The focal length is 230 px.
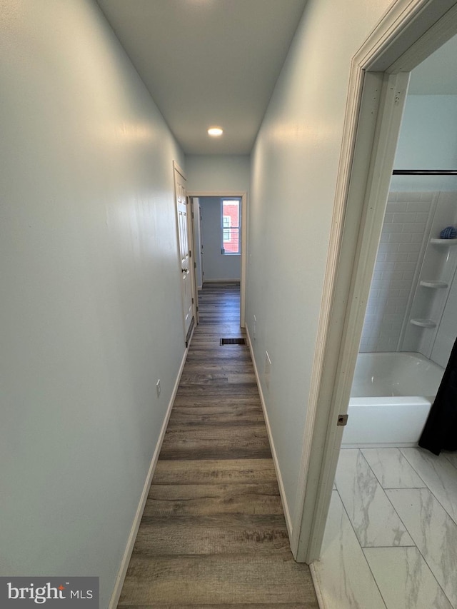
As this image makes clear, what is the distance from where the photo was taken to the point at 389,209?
6.70ft

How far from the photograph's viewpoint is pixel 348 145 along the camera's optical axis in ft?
2.09

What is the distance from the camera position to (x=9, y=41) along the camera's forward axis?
565mm

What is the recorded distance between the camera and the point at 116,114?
112 cm

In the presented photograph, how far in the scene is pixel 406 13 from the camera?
439 millimetres

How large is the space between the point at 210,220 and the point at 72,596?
255 inches

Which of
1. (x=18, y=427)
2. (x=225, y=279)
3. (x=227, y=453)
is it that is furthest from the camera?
(x=225, y=279)

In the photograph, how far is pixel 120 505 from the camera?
1.12 m

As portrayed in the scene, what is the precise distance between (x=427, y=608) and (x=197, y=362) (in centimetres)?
241

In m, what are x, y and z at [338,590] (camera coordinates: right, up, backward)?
(0.52, -1.35, -1.07)

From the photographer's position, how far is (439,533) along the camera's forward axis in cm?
126

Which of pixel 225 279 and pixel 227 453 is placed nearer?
pixel 227 453

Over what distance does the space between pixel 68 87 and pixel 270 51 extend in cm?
110

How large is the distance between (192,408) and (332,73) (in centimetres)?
240

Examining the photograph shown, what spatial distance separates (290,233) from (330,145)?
522 millimetres

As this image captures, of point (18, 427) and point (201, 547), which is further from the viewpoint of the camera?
point (201, 547)

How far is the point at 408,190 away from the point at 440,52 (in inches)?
37.0

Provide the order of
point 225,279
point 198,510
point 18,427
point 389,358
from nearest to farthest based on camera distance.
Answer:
1. point 18,427
2. point 198,510
3. point 389,358
4. point 225,279

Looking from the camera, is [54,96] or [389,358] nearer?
[54,96]

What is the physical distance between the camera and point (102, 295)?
97cm

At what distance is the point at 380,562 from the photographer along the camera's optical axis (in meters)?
1.16

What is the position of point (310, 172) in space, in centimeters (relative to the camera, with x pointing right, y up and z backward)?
(34, 55, -95)

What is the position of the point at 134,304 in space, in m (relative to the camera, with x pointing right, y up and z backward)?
(-0.55, 0.00, -1.32)
